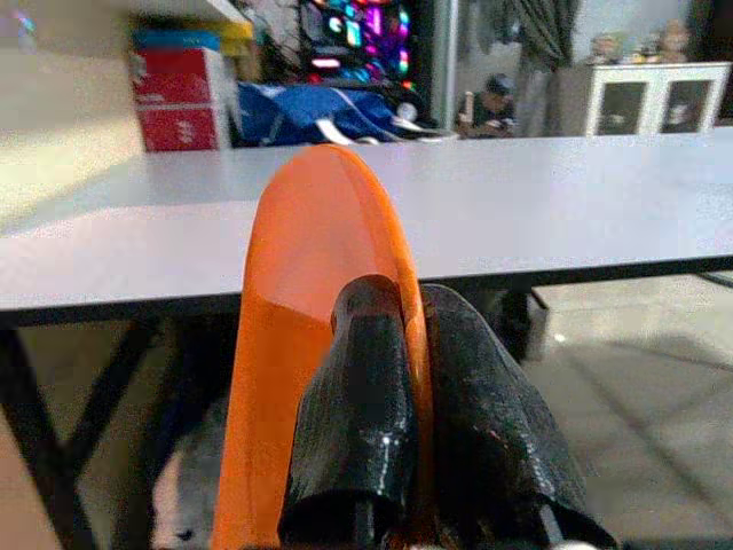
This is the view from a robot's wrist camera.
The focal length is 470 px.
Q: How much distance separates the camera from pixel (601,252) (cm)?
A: 40 centimeters
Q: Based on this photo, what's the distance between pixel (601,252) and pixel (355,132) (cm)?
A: 81 centimeters
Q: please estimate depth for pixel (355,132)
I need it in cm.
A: 111 centimeters
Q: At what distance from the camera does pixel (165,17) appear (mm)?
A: 978 millimeters
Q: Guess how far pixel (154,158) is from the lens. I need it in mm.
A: 840 millimeters
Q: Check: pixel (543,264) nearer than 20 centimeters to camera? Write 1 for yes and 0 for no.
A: 0
